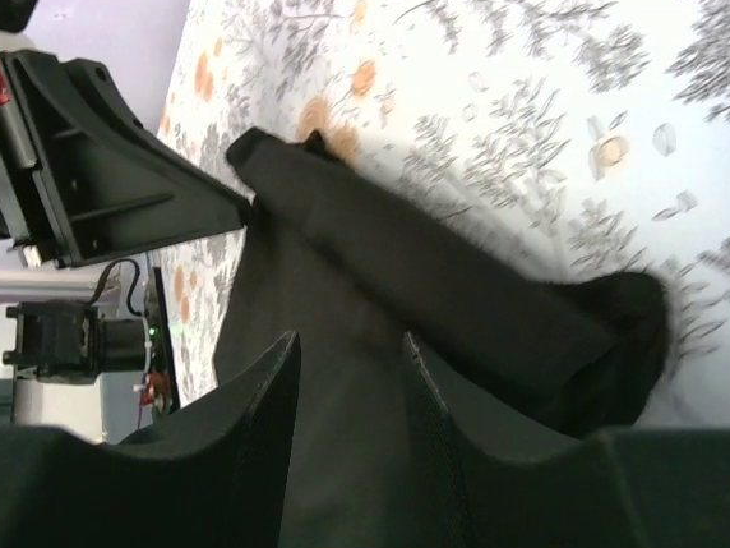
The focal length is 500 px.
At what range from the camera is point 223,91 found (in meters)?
0.440

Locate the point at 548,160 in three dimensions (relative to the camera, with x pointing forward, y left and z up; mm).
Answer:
(161, -58, 36)

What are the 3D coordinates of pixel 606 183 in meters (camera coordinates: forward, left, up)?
(0.144, -0.069, 0.026)

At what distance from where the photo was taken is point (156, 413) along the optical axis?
0.562 m

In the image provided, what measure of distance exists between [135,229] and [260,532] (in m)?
0.195

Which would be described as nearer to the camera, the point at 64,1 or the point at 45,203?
the point at 45,203

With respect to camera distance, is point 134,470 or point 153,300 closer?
point 134,470

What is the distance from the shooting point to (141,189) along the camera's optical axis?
0.773ft

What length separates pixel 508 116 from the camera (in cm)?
17.5

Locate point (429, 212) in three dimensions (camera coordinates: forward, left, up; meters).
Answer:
(0.206, -0.026, 0.025)

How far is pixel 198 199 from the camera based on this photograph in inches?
9.43

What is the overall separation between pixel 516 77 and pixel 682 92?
0.188ft

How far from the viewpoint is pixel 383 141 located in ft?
0.773

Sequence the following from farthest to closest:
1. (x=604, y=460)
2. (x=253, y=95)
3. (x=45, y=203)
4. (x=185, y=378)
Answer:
1. (x=185, y=378)
2. (x=253, y=95)
3. (x=45, y=203)
4. (x=604, y=460)

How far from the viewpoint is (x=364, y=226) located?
208 millimetres

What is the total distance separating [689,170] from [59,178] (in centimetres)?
24.3

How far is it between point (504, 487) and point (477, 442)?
2.1 cm

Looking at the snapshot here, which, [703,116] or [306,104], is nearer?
[703,116]

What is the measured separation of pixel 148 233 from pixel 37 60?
0.289 feet

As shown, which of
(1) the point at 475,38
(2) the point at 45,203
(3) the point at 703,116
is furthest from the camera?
(2) the point at 45,203

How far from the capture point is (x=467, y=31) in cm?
19.4

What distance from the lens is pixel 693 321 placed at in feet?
0.407
